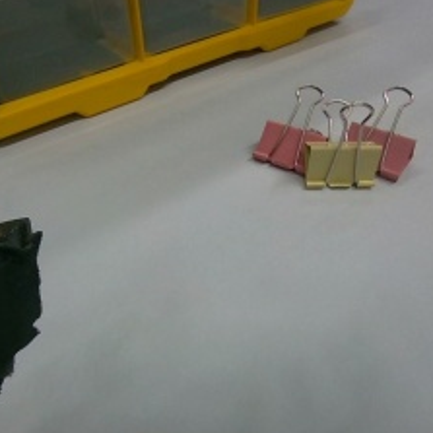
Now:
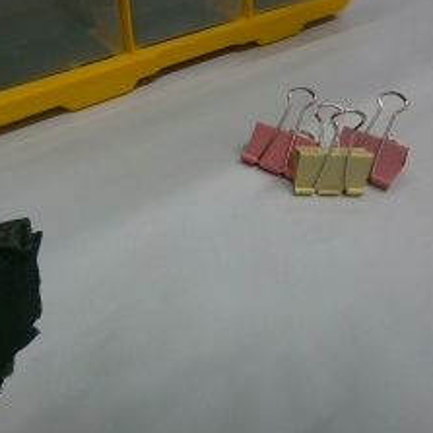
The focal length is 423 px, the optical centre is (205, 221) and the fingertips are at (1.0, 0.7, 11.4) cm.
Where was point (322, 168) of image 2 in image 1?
[332, 161]
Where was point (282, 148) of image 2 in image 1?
[292, 145]
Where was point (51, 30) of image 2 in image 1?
[65, 40]
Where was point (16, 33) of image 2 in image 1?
[33, 44]
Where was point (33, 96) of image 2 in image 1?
[50, 102]
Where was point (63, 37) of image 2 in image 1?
[75, 48]
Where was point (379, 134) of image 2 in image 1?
[386, 128]
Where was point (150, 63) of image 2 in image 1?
[161, 69]
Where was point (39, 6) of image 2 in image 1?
[52, 20]
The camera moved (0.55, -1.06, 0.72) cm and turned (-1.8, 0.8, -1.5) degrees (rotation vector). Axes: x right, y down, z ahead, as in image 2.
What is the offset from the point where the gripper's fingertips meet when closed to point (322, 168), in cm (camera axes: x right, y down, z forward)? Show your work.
In image 1: (332, 161)
Lens distortion: small
Corrected for the turn = (332, 161) rotated by (1.8, -0.8, 1.5) degrees = (328, 151)
Disparity in y = 151 − 168 = -17 px
Pixels from centre = 151 − 221 = -70 px
Depth = (focal length × move down − pixels from centre × move ahead) / disparity = (423 × (-1.06) − (-70) × 0.72) / (-17) = (-448.38 − (-50.4)) / (-17) = -397.98 / (-17) = 23.4 cm
Right of the camera = (x − centre x) × depth / focal length = (322 − 205) × 23.4 / 423 = 6.5 cm
Down from the camera = (y − centre y) × depth / focal length = (168 − 221) × 23.4 / 423 = -2.9 cm
From the fingertips = (right, down, depth) − fingertips = (6.5, -2.9, 23.4) − (1.0, 0.7, 11.4) = (5.5, -3.6, 12.0) cm
Between the fingers? no
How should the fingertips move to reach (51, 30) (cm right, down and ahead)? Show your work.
In image 1: (65, 40)
Lens distortion: small, but the parallax is too slight for a reliable depth
Depth ≈ 28.2 cm
Right of the camera ≈ -10.4 cm
Down from the camera ≈ -12.9 cm
From the fingertips = (right, down, depth) − fingertips = (-10.4, -12.9, 28.2) − (1.0, 0.7, 11.4) = (-11.4, -13.6, 16.8) cm
Between the fingers? no
